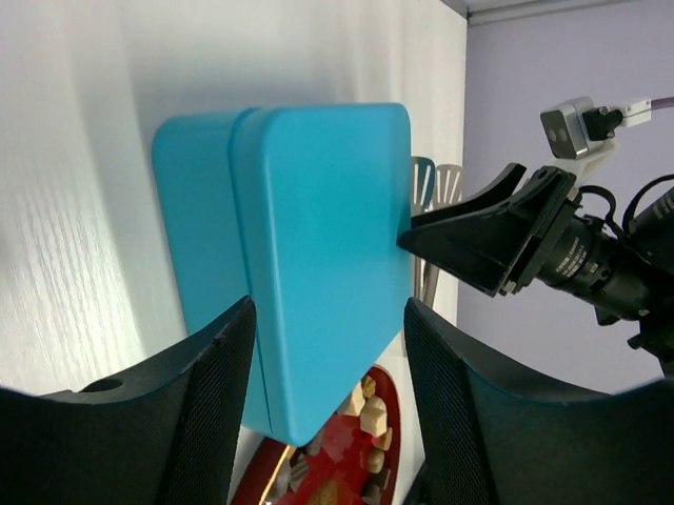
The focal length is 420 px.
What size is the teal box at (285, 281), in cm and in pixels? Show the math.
True span ≈ 17.1 cm
Edge pixels: (279, 108), (292, 444)
Span in the image = √((292 - 279)² + (444 - 108)²) = 336 px
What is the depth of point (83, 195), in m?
0.176
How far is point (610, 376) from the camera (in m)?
0.789
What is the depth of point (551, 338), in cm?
83.1
